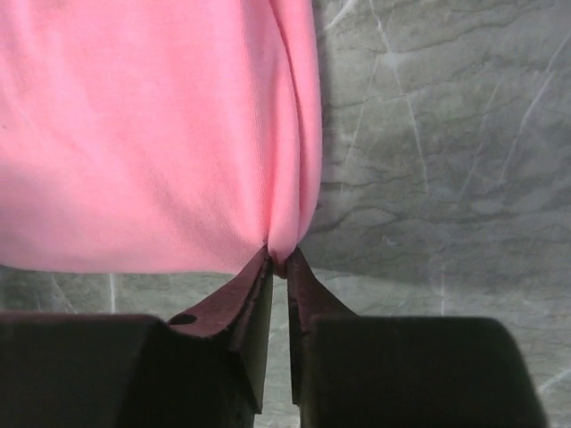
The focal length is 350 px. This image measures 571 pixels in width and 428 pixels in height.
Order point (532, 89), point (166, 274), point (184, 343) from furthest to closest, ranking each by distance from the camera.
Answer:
1. point (166, 274)
2. point (532, 89)
3. point (184, 343)

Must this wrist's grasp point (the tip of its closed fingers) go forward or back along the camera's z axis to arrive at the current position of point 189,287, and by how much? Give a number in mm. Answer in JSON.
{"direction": "forward", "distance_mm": 27}

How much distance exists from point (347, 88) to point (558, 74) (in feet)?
0.19

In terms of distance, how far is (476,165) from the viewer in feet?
0.38

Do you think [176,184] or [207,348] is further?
[176,184]

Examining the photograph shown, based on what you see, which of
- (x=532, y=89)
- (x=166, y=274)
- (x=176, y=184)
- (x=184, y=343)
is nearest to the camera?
(x=184, y=343)

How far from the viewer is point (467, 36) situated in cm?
9.8

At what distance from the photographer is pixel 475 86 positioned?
0.10 m

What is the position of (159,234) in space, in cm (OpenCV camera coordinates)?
(-5.5, 0.9, 14.5)

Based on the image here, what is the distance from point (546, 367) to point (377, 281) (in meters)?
0.12

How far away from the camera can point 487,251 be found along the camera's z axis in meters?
0.13

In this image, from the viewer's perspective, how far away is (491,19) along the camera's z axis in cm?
9.5

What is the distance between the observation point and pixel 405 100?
0.363 feet

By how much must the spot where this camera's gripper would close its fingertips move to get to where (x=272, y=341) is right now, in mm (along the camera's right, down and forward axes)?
(-5, 50, 34)

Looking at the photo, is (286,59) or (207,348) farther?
(286,59)

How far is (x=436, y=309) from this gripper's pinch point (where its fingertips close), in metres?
0.07

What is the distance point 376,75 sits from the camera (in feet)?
0.36

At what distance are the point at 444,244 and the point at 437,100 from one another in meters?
0.06

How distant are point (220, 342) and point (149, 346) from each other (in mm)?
24

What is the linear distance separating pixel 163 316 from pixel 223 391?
14.3 cm

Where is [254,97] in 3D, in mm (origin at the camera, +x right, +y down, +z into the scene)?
(-12, -36, 110)

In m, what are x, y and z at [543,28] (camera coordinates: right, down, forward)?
(0.068, -0.050, 0.094)

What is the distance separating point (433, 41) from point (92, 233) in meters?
0.15

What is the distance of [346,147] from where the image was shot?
0.12m

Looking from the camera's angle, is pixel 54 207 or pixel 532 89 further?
pixel 54 207

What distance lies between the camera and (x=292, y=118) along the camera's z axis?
113mm

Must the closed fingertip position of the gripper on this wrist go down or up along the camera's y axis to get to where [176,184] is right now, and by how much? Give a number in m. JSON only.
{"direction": "up", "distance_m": 0.029}
